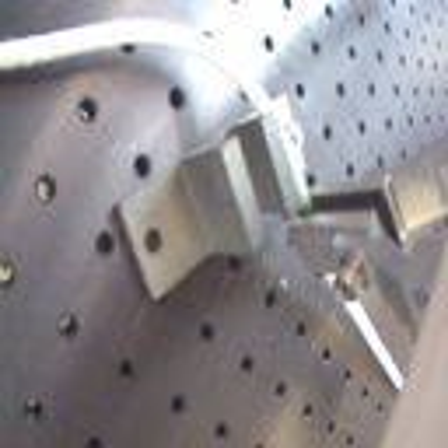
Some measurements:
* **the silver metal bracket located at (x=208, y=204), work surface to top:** 2.8 centimeters
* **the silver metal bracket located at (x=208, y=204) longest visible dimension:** 4.2 centimeters
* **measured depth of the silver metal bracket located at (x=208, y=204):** 12.6 centimeters
